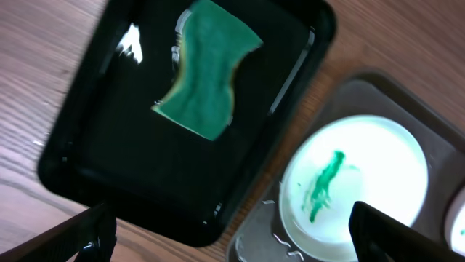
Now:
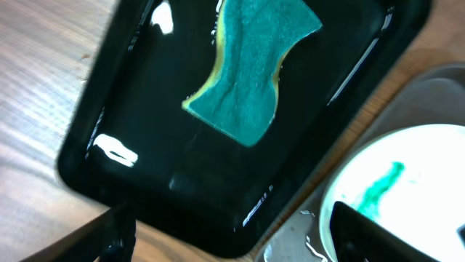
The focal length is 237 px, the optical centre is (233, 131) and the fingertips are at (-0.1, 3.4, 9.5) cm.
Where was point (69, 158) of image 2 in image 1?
[48, 163]
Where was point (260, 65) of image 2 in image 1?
[215, 73]
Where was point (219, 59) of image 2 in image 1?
[183, 69]
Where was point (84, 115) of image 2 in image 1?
[63, 122]
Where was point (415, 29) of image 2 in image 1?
[328, 41]
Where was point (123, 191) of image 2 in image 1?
[100, 192]
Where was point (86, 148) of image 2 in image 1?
[64, 153]
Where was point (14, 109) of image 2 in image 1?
out of view
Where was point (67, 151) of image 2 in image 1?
[45, 158]
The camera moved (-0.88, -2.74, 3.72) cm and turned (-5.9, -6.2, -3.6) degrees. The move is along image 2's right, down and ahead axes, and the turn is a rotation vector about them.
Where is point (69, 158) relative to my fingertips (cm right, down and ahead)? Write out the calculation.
Same point in image 1: (48, 163)
Lens distortion: small
Without the rotation = (48, 163) rotated by (5.9, 6.2, 3.6) degrees = (86, 127)
Disparity in y = 127 − 158 = -31 px
Pixels from centre = 127 − 131 = -4 px
Depth = (focal length × move down − pixels from centre × move ahead) ÷ disparity = (237 × (-2.74) − (-4) × 3.72) ÷ (-31) = (-649.38 − (-14.88)) ÷ (-31) = -634.5 ÷ (-31) = 20.5 cm
Right of the camera ≈ -14.4 cm
Down from the camera ≈ 2.3 cm
Offset = (right, down, depth) − fingertips = (-14.4, 2.3, 20.5) − (-0.1, 3.4, 9.5) = (-14.3, -1.1, 11.0) cm
Between the fingers? no
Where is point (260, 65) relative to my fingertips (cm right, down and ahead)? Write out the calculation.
Same point in image 1: (215, 73)
Lens distortion: small
Without the rotation = (215, 73) rotated by (5.9, 6.2, 3.6) degrees = (245, 46)
Disparity in y = 46 − 65 = -19 px
Pixels from centre = 46 − 131 = -85 px
Depth = (focal length × move down − pixels from centre × move ahead) ÷ disparity = (237 × (-2.74) − (-85) × 3.72) ÷ (-19) = (-649.38 − (-316.2)) ÷ (-19) = -333.18 ÷ (-19) = 17.5 cm
Right of the camera = (x − centre x) × depth ÷ focal length = (260 − 233) × 17.5 ÷ 237 = 2.0 cm
Down from the camera = (y − centre y) × depth ÷ focal length = (65 − 131) × 17.5 ÷ 237 = -4.9 cm
Offset = (right, down, depth) − fingertips = (2.0, -4.9, 17.5) − (-0.1, 3.4, 9.5) = (2.1, -8.3, 8.0) cm
Between the fingers? no
